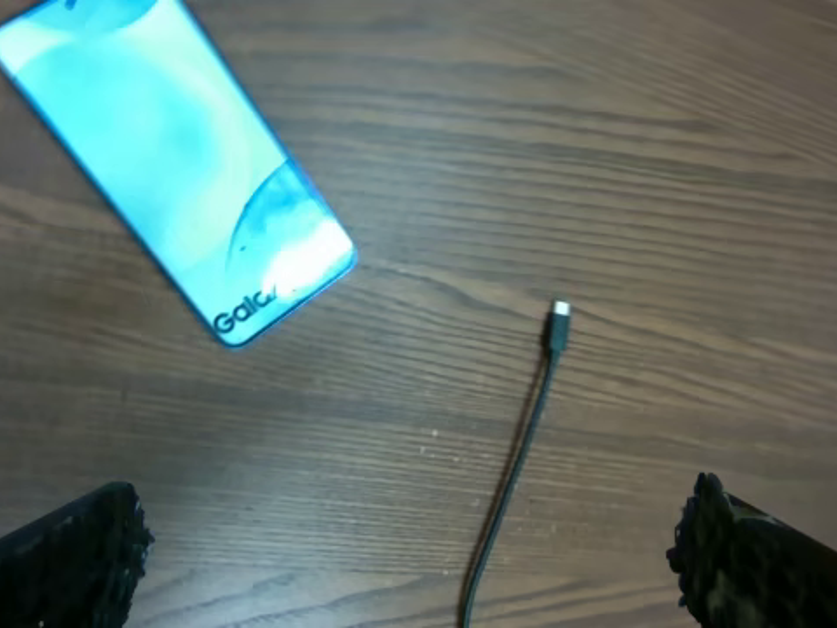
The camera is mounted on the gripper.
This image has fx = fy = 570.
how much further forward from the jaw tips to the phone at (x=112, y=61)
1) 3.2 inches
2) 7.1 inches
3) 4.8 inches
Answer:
2
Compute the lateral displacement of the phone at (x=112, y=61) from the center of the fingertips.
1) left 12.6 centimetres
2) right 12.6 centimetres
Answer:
1
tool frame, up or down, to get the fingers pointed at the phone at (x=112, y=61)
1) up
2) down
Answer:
1
